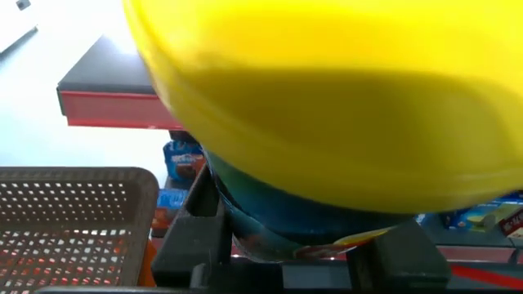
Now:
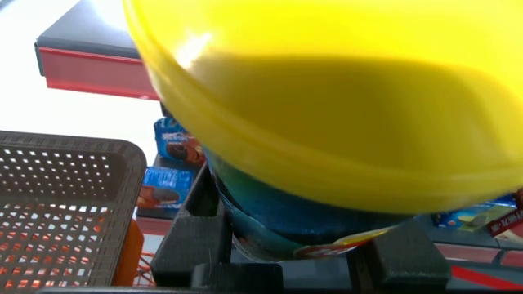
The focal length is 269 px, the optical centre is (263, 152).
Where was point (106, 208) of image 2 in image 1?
[124, 231]
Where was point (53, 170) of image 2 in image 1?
[76, 198]
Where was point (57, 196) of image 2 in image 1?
[80, 222]
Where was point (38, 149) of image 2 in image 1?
[63, 180]
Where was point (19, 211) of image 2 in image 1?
[47, 238]
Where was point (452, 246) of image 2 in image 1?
[464, 247]
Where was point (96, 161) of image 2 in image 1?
[114, 188]
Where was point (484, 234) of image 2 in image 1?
[496, 234]
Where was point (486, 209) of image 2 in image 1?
[494, 208]
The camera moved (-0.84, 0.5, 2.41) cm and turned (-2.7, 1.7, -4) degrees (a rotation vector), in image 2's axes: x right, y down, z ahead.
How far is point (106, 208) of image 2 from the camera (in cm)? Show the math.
Same point in image 1: (124, 231)
Lens distortion: small
Corrected for the turn = (124, 231) rotated by (2.7, -1.7, 4) degrees = (111, 208)
Parallax in x = 111 − 106 = 5 px, too small to triangulate
Depth ≈ 29.1 cm
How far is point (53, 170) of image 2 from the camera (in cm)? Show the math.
Same point in image 1: (76, 198)
Lens distortion: small
Corrected for the turn = (76, 198) rotated by (2.7, -1.7, 4) degrees = (63, 172)
Parallax in x = 63 − 53 = 10 px
Pixels from centre = 63 − 263 = -200 px
Depth = (focal length × move right − pixels from centre × move ahead) ÷ parallax = (269 × (-0.84) − (-200) × 2.41) ÷ 10 = (-225.96 − (-482)) ÷ 10 = 256.04 ÷ 10 = 25.6 cm
